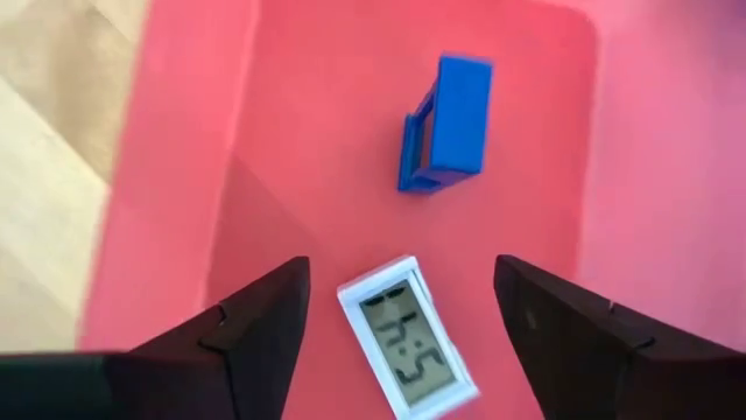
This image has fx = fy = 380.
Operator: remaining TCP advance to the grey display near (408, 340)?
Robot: 28 millimetres
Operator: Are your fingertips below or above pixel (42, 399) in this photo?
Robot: above
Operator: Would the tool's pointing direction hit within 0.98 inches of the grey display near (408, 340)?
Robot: no
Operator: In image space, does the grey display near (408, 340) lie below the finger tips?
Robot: yes
